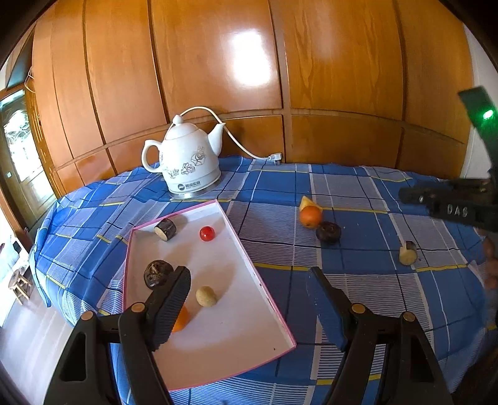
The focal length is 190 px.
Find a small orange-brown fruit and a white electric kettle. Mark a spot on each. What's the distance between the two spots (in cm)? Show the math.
Small orange-brown fruit: at (310, 215), depth ~ 30.8 cm
White electric kettle: at (189, 152), depth ~ 39.7 cm
Gap across the image ~ 27.5 cm
Depth gap = 39.7 - 30.8 = 8.9 cm
Distance = sqrt(gap across the image**2 + depth gap**2) = sqrt(27.5**2 + 8.9**2) = 28.9 cm
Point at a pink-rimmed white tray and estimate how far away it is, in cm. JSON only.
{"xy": [241, 334], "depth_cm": 19.2}
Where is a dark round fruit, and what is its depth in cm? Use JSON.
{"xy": [158, 270], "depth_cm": 24.8}
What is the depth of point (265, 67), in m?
0.399
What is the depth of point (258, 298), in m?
0.227
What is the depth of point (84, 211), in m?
0.514
